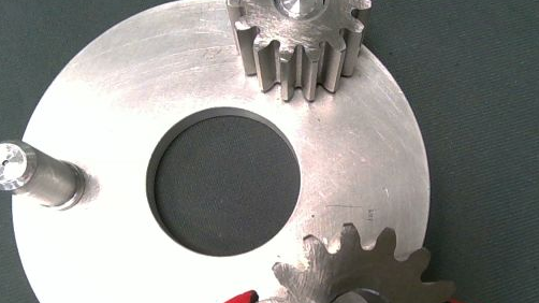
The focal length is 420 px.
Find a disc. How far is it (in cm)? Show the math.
Pixel: (131, 296)
Edge pixels: (32, 287), (380, 63)
Size in the image = √((380 − 32)² + (287 − 63)²) = 414 px
True size ≈ 13.1 cm
Distance from the camera = focal length × true size ÷ size in the image = 420 × 13.1 ÷ 414 = 13.3 cm
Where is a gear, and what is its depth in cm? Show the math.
Pixel: (297, 11)
Edge pixels: (232, 26), (364, 26)
Size in the image = 364 − 232 = 132 px
True size ≈ 3.5 cm
Distance from the camera = focal length × true size ÷ size in the image = 420 × 3.5 ÷ 132 = 11.1 cm
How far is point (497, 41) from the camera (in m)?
0.150
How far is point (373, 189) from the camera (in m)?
0.135
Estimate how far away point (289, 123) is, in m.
0.136
